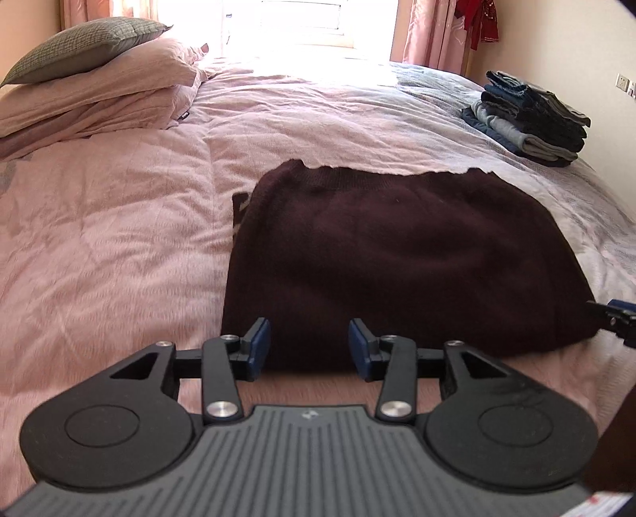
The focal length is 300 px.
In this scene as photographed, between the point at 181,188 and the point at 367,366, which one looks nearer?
the point at 367,366

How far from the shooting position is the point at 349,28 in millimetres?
2043

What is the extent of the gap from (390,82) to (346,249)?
2.959 ft

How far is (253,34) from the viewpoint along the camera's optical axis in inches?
74.07

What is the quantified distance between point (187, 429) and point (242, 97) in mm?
748

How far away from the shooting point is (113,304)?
210 millimetres

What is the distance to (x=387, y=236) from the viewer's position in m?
0.268

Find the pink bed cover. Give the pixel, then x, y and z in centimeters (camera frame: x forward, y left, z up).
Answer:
[111,247], at (26.2, 20.7, 0.9)

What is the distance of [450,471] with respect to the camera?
41 millimetres

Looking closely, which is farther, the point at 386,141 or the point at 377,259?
the point at 386,141

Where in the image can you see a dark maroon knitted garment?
(402, 259)

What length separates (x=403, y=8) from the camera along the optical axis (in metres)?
1.395

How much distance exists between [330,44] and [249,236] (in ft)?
8.556

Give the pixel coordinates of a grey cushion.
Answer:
[80, 47]

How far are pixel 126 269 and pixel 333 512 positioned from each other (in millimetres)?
278

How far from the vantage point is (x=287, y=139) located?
471 millimetres

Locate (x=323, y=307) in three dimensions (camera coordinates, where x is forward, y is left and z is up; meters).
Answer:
(0.210, -0.009, -0.036)

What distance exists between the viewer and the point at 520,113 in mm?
525

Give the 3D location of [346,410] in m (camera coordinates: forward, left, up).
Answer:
(0.062, -0.008, -0.035)

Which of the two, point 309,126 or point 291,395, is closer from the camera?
point 291,395
